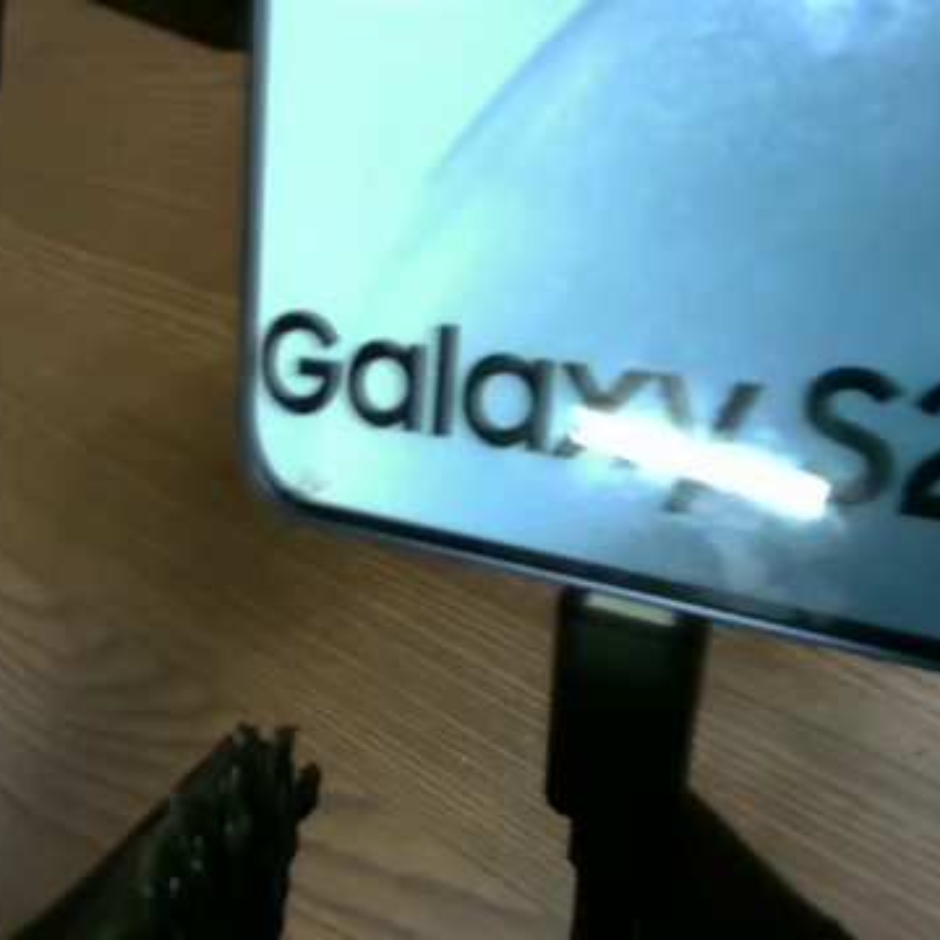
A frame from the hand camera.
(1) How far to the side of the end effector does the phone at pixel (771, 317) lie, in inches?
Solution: right: 0.8
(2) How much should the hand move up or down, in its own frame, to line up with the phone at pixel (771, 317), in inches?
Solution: up: 2.3
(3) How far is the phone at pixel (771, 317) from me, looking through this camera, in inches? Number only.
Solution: 2.1
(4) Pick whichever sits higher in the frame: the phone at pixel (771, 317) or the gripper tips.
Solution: the phone at pixel (771, 317)
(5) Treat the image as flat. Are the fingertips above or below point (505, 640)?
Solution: below
